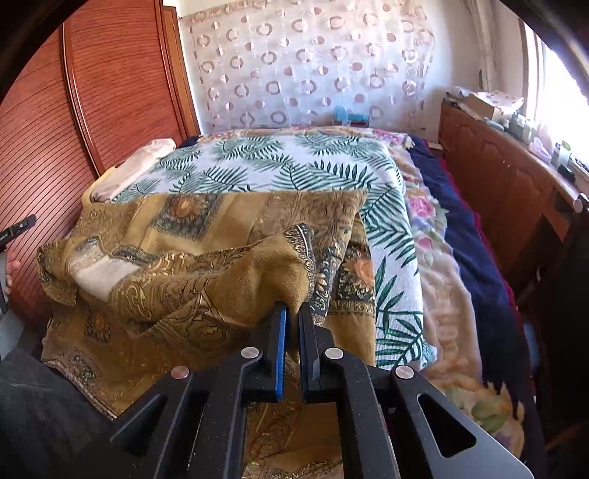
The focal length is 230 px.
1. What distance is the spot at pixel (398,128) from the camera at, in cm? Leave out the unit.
172.8
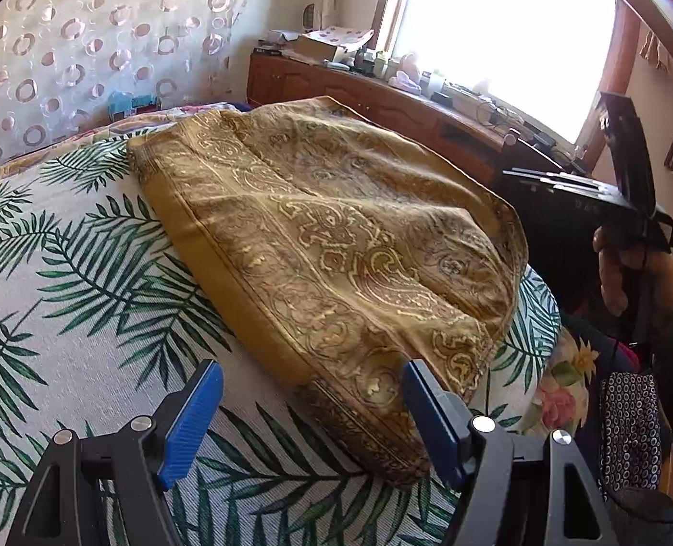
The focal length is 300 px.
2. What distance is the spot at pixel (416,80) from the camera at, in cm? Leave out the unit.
132.2
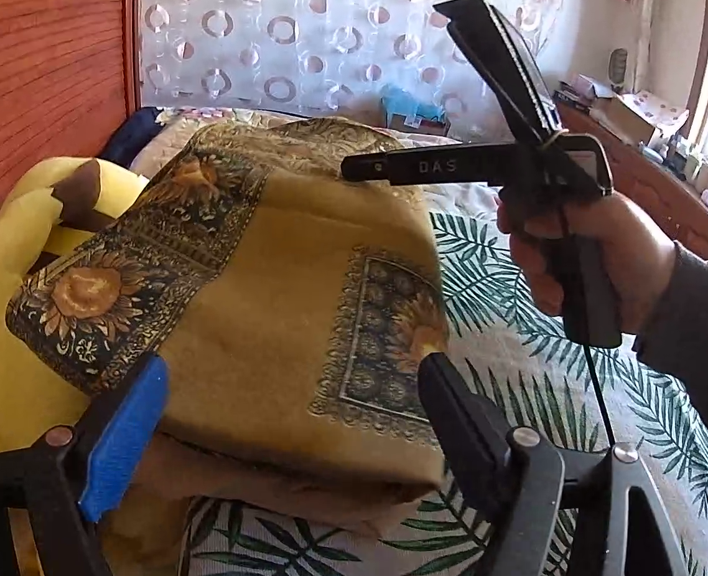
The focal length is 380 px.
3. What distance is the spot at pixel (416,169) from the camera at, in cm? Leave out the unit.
22.5
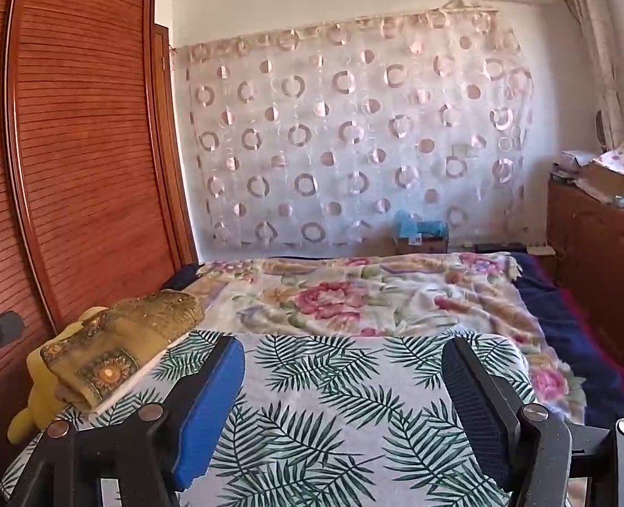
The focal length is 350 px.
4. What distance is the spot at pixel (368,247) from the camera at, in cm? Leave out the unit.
223.8
